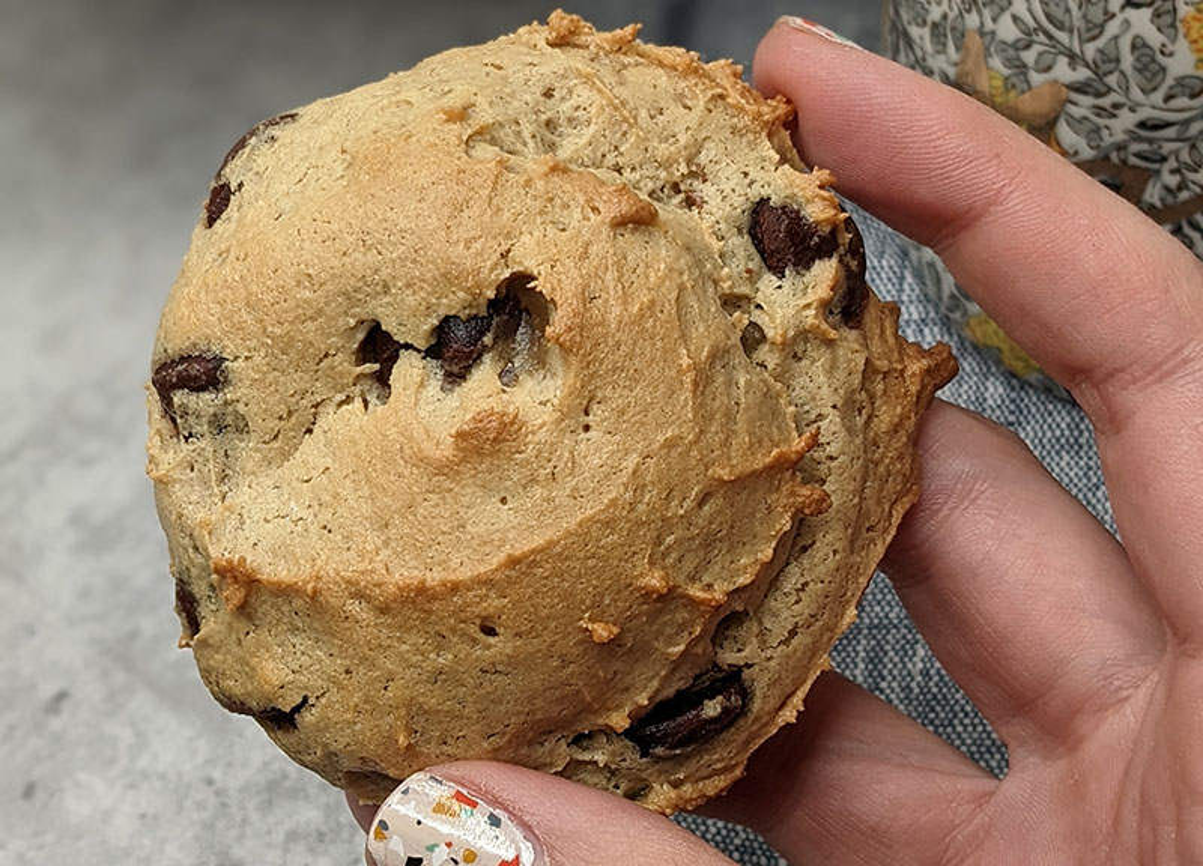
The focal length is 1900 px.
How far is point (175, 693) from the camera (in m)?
0.25
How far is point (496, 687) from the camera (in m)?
0.18
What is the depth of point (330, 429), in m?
0.18
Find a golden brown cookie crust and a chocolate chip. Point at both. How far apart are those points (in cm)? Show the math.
Golden brown cookie crust: pixel (534, 427), depth: about 17.6 cm
Chocolate chip: pixel (690, 714), depth: about 18.8 cm
Gap across the image: about 3.2 cm
Depth gap = 18.8 - 17.6 = 1.2 cm
Straight-line distance = sqrt(gap across the image^2 + depth gap^2) = sqrt(3.2^2 + 1.2^2) = 3.4 cm
